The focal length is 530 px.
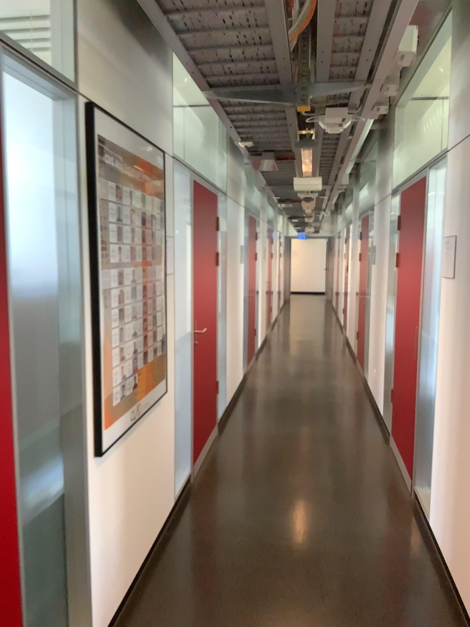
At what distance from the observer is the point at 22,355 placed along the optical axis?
5.40ft

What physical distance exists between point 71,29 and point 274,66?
0.74 m

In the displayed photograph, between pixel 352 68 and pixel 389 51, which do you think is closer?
pixel 389 51

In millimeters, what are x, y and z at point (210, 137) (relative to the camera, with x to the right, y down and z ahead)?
(-176, -1272, 3951)

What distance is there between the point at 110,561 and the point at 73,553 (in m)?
0.27

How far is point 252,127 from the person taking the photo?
301 cm

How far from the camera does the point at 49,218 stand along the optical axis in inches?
72.4

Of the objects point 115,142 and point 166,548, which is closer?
point 115,142

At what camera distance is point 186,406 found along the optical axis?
3498mm

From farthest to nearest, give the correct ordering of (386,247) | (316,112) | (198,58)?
1. (386,247)
2. (316,112)
3. (198,58)

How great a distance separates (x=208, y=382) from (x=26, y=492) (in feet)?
9.11

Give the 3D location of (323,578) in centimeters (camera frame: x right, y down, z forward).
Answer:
(44, 134, 261)

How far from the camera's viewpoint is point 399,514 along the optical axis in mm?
3246

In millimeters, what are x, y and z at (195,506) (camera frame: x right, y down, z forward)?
(-241, 1262, 3314)

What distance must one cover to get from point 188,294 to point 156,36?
1606 mm

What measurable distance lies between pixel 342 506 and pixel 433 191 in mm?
2062

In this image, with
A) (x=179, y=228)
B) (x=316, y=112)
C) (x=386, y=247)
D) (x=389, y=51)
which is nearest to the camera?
(x=389, y=51)

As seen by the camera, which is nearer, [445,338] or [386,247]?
[445,338]

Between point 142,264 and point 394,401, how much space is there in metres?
2.77

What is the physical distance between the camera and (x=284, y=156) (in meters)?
4.04

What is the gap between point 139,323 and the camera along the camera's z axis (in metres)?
2.41

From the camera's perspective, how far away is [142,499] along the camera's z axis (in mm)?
2539

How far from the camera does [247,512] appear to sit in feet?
10.7
